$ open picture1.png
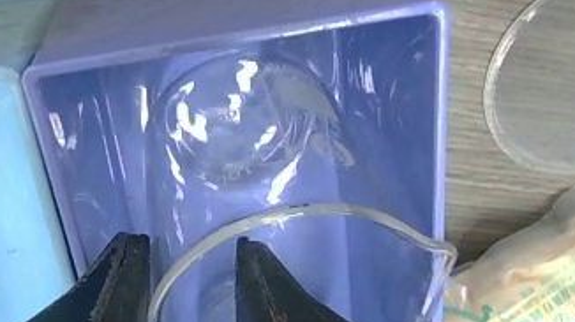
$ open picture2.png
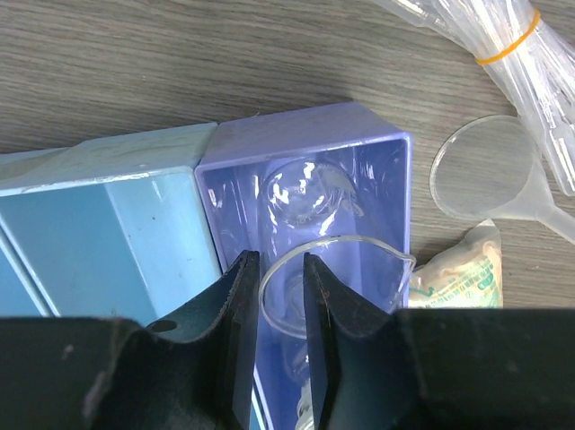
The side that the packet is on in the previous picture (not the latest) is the right.
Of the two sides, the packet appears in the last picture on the right.
